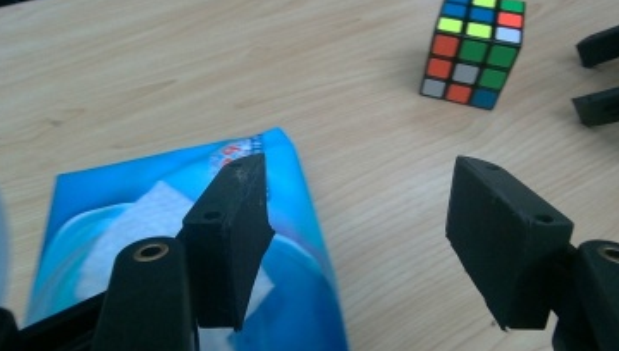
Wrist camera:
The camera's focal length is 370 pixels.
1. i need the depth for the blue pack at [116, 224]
Maybe 14.2cm.
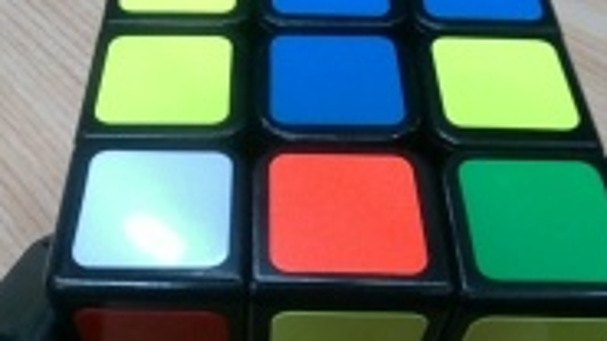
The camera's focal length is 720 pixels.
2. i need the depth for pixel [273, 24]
Maybe 8.3cm.
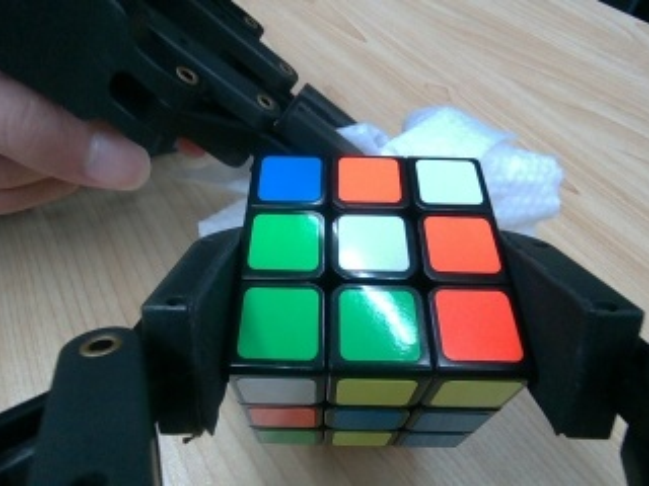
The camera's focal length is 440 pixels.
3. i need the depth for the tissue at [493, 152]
Maybe 12.1cm.
